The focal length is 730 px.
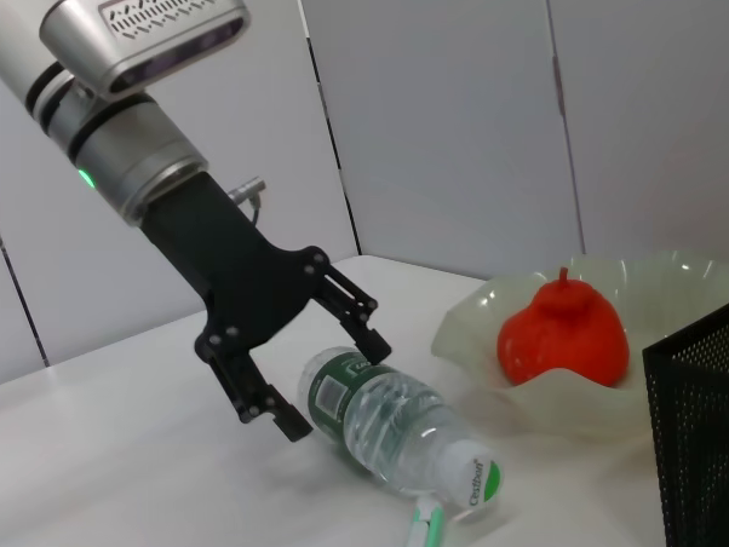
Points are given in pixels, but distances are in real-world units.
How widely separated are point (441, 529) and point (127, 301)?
580 millimetres

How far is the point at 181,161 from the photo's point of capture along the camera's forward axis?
1.233ft

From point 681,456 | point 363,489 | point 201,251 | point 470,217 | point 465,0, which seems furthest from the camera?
point 470,217

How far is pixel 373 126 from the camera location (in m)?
0.85

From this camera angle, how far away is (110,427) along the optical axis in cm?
61.7

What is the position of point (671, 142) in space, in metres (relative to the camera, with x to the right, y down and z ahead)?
(0.219, -0.094, 0.524)

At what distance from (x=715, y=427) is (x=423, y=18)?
1.775ft

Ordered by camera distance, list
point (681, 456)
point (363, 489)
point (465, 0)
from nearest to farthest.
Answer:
point (681, 456)
point (363, 489)
point (465, 0)

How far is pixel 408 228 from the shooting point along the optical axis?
0.87m

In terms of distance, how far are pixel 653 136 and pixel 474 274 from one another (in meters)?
0.29

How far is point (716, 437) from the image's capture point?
27.2 cm

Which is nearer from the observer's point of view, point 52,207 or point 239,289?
point 239,289

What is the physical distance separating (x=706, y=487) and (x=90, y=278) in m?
0.71

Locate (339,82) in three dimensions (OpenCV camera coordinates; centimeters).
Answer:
(-3.0, -23.0, 88.5)

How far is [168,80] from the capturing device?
0.84 m

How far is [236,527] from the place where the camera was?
43.6cm

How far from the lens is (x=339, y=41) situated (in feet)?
2.80

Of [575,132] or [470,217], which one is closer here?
[575,132]

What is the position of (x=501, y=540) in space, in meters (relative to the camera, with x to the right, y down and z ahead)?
(0.069, 0.134, 0.370)

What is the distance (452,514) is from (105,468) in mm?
279

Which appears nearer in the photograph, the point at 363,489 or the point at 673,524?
the point at 673,524

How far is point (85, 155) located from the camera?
1.224ft

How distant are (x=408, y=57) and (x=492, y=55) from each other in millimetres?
127
